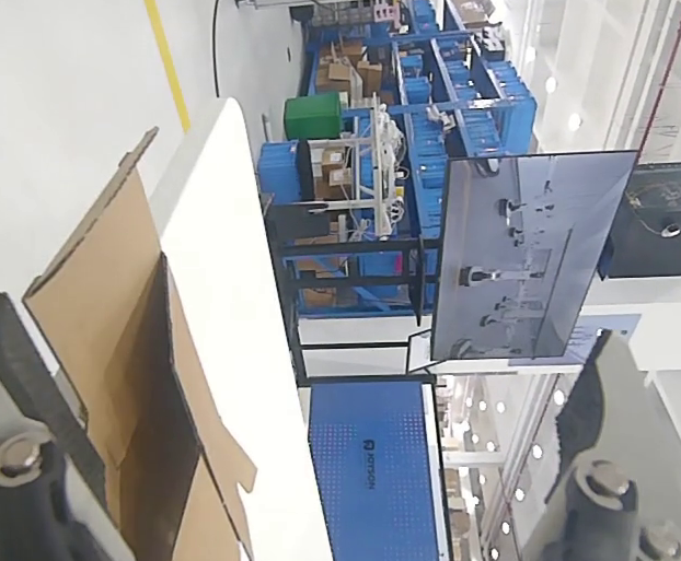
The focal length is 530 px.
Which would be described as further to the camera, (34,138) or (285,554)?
(34,138)

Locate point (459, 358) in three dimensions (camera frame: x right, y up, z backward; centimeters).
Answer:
(73.6, -48.3, -325.1)

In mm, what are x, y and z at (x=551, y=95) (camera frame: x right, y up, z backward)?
(2611, 2289, -6633)

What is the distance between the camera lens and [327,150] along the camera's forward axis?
12.363 ft

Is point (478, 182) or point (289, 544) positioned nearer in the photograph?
point (289, 544)

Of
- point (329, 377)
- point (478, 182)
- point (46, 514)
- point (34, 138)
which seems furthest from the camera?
point (329, 377)

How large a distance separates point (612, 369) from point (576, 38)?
7.34m

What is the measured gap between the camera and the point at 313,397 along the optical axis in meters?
4.19

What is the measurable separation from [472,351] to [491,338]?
159 mm

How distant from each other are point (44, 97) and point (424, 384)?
3.56 metres

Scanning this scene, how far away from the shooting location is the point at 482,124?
4114 mm

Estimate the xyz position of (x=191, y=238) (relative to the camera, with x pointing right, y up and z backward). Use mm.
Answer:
(-73, 20, -255)

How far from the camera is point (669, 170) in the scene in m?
3.63

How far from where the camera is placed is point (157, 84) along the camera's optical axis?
5.808 feet

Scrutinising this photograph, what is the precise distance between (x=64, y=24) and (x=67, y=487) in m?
1.45

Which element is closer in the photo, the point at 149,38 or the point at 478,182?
the point at 149,38

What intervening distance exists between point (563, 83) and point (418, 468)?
5.14 m

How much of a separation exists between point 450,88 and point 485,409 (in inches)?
146.78

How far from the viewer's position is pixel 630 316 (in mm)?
3588

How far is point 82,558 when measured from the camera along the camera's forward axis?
0.07m

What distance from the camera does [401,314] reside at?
12.496 feet

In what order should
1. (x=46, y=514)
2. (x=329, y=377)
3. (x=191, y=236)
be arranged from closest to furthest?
(x=46, y=514) < (x=191, y=236) < (x=329, y=377)

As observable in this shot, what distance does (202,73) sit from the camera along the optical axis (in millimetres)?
2242
